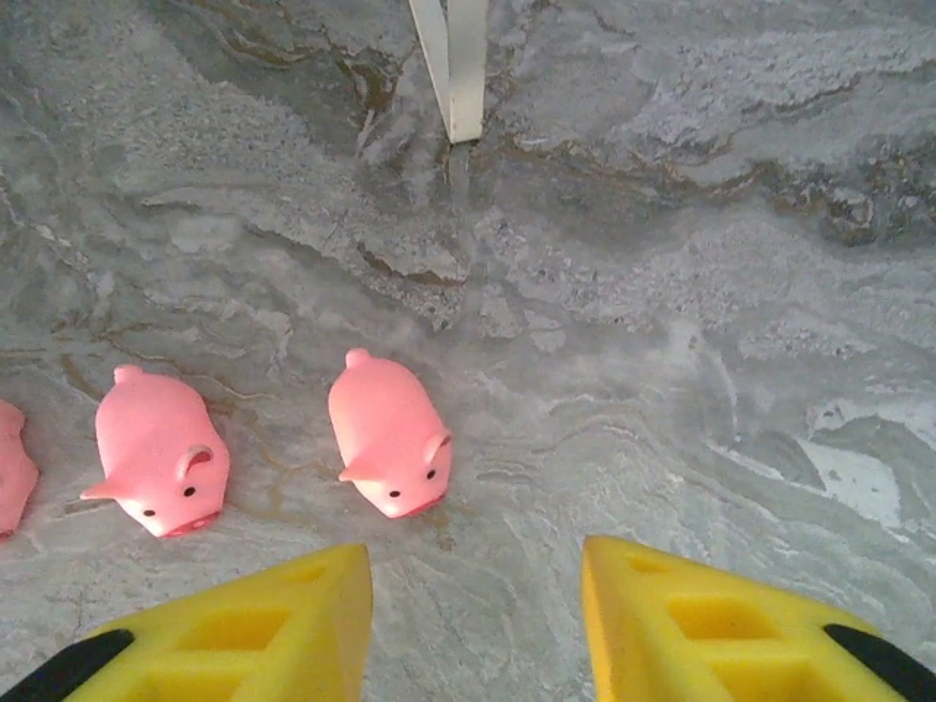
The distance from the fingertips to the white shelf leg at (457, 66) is 14.8 centimeters.
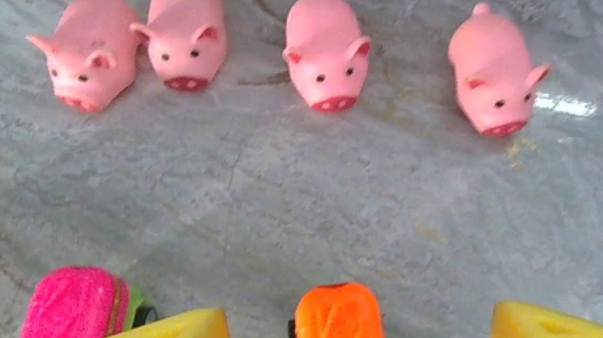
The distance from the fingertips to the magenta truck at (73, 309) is 10.2 centimeters.
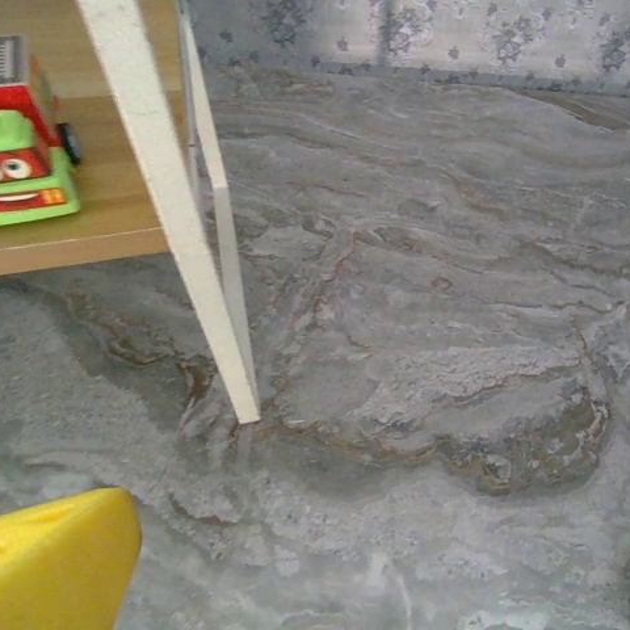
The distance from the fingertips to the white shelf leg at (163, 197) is 11.3 centimeters.
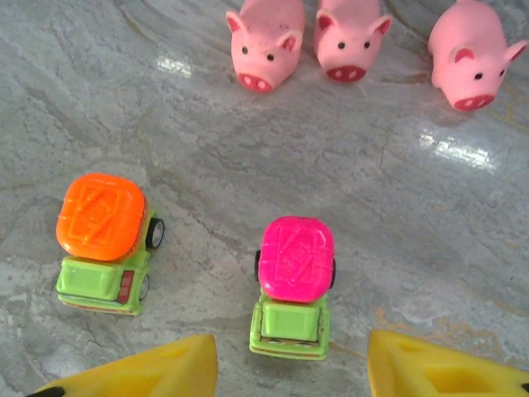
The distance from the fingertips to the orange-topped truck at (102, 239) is 7.2 centimeters.
